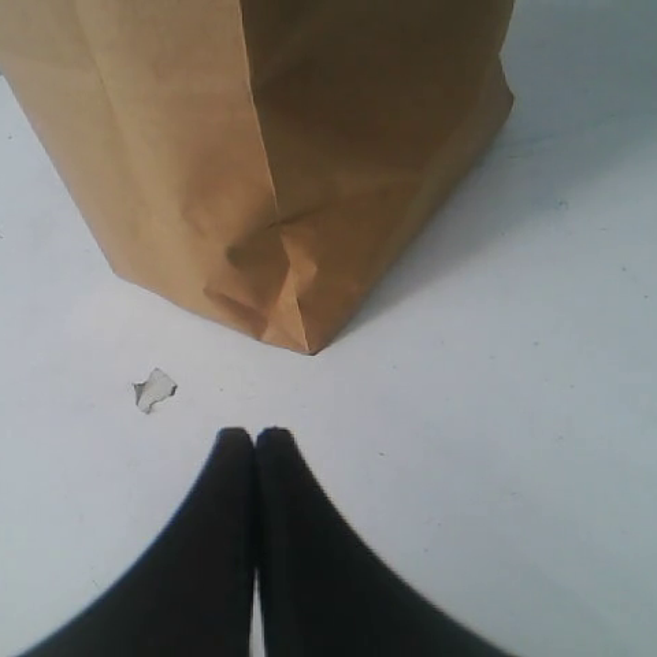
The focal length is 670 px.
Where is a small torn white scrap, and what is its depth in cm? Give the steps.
Pixel: (159, 386)
Edge pixels: (136, 402), (169, 378)
Span in pixels = √((169 − 136)² + (402 − 378)²) = 41 px
Actual span ≈ 1.9 cm
Depth = focal length × actual span ÷ span in pixels = 670 × 1.9 ÷ 41 = 31.0 cm
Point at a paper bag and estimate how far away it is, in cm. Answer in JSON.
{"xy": [253, 151], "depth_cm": 22.8}
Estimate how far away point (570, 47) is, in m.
0.44
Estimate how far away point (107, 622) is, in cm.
6.5
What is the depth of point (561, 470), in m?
0.25
